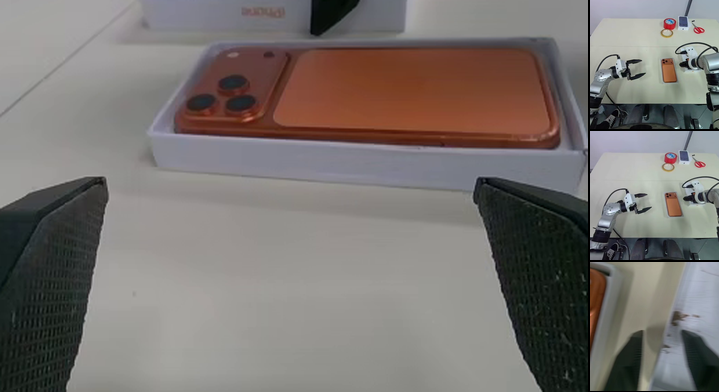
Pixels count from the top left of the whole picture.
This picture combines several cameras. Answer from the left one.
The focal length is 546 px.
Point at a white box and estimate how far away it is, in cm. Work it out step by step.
Location: (365, 162)
Edge pixels: (161, 109), (580, 115)
Apparent size = √((580 - 161)² + (115 - 109)²) = 419 px
True size ≈ 17.3 cm
Distance = focal length · true size / apparent size = 546 · 17.3 / 419 = 22.5 cm
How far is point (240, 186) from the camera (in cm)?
23.0
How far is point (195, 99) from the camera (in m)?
0.25
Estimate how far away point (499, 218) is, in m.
0.09
